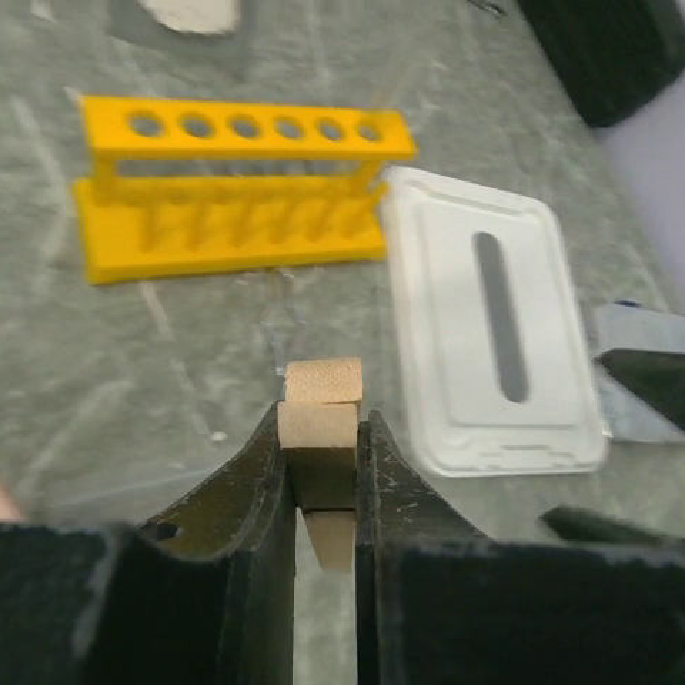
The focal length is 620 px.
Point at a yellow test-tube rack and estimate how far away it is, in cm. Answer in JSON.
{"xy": [213, 221], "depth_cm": 45.4}
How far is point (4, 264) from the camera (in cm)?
39.7
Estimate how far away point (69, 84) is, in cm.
46.2
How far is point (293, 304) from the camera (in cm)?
48.8
